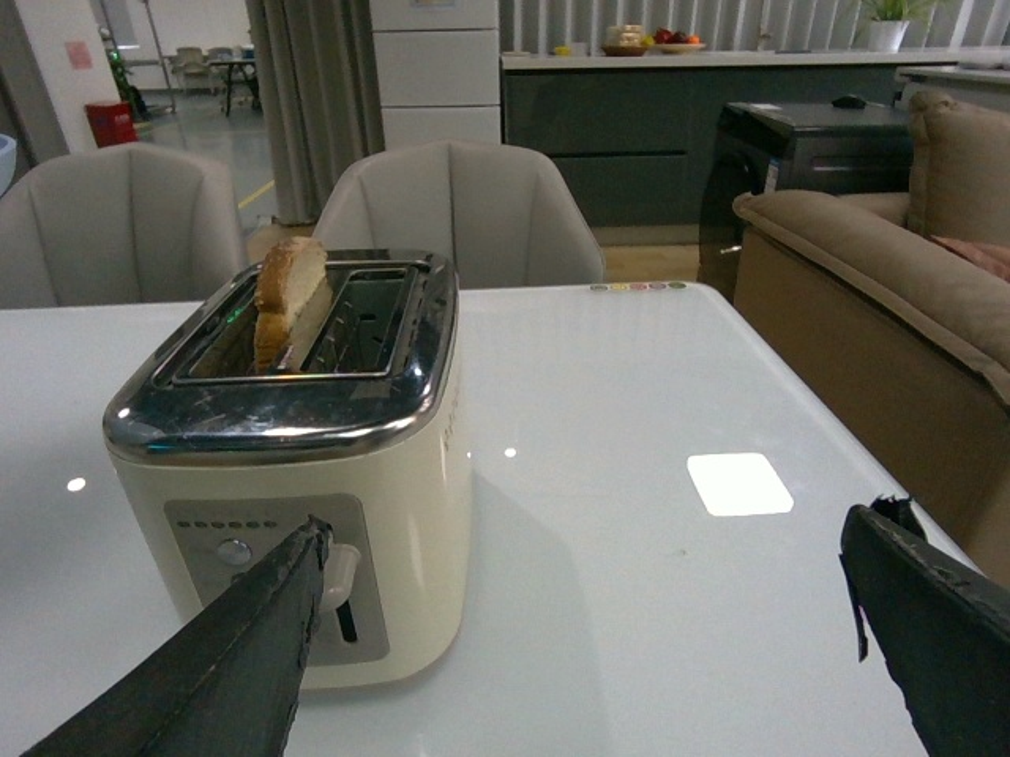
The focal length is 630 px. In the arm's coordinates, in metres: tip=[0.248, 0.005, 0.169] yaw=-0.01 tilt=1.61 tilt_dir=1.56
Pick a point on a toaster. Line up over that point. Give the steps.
Toaster: at (349, 437)
Spot straight below the gripper: below the picture
Error right in the picture ≈ -0.072 m
Error up in the picture ≈ 0.132 m
Picture right, in the arm's axes = (cos(yaw), sin(yaw)) = (cos(-0.01), sin(-0.01)) = (1.000, -0.010)
Picture up, in the arm's axes = (-sin(yaw), cos(yaw)) = (0.010, 1.000)
Move = error right · picture right + error up · picture up = -0.072 · (1.000, -0.010) + 0.132 · (0.010, 1.000) = (-0.071, 0.133) m
New position = tip + move = (0.248, 0.005) + (-0.071, 0.133) = (0.177, 0.138) m
Length of the move = √((-0.071)² + 0.133²) = 0.151 m
Lined up already (within 0.02 m)? 0.151 ≥ 0.02, so no
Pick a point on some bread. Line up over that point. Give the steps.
Bread: at (292, 287)
Spot straight below the gripper: below the picture
Error right in the picture ≈ -0.127 m
Error up in the picture ≈ 0.249 m
Picture right, in the arm's axes = (cos(yaw), sin(yaw)) = (cos(-0.01), sin(-0.01)) = (1.000, -0.010)
Picture up, in the arm's axes = (-sin(yaw), cos(yaw)) = (0.010, 1.000)
Move = error right · picture right + error up · picture up = -0.127 · (1.000, -0.010) + 0.249 · (0.010, 1.000) = (-0.125, 0.250) m
New position = tip + move = (0.248, 0.005) + (-0.125, 0.250) = (0.123, 0.255) m
Length of the move = √((-0.125)² + 0.250²) = 0.280 m
Lined up already (within 0.02 m)? 0.280 ≥ 0.02, so no
